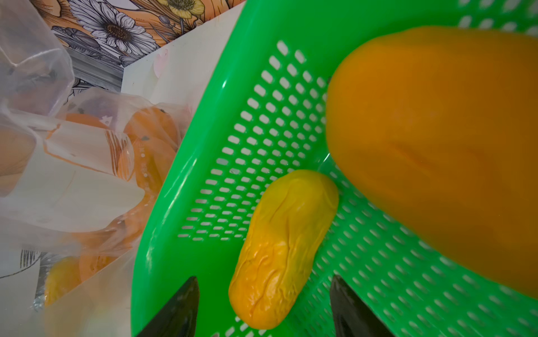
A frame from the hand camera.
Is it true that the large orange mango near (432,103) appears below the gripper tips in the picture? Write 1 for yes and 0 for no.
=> 0.
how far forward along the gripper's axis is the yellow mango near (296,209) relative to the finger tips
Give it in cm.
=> About 4 cm, forward only.
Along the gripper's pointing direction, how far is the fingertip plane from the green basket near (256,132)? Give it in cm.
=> Approx. 5 cm.
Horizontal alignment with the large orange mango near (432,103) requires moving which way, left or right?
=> Pretty sure it's right.
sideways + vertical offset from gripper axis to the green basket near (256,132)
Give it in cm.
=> Shift 1 cm left and 6 cm up.
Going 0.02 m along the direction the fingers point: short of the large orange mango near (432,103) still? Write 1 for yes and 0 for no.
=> 0
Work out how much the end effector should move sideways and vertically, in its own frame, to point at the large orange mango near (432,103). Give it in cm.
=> Go 6 cm right and 8 cm up.
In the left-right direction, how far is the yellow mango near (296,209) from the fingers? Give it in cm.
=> Looks like 2 cm right.
